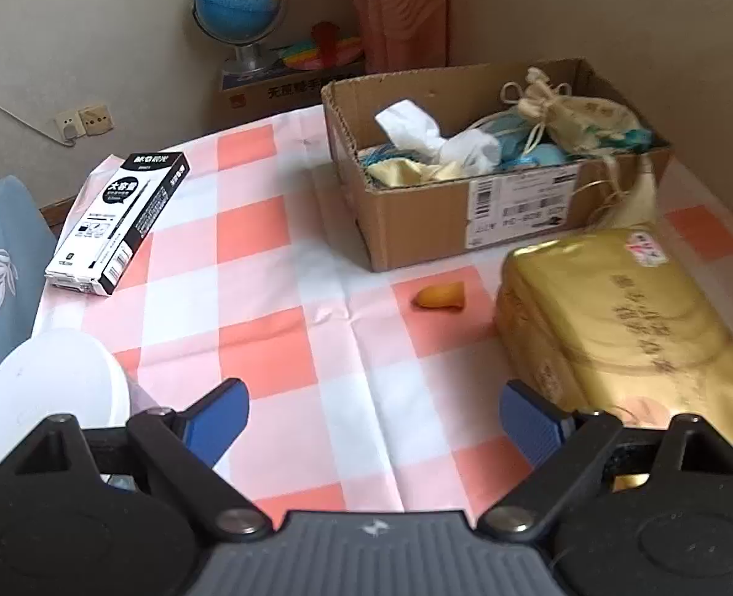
Prompt: does the spot at 53,98 sit further than 57 in away from the lens
Response: no

Prompt: What's the distance to the spot at 340,244 from the camera position, in inches?
Response: about 12.2 in

Prompt: Depth reading at the spot at 586,338, in inches?
Response: about 6.9 in

Prompt: Okay, the spot at 516,231 versus the spot at 4,180: which one's closer to the camera?
Response: the spot at 516,231

Prompt: Would you say the spot at 713,405 lies more than 3 in from where the camera is?
Response: yes

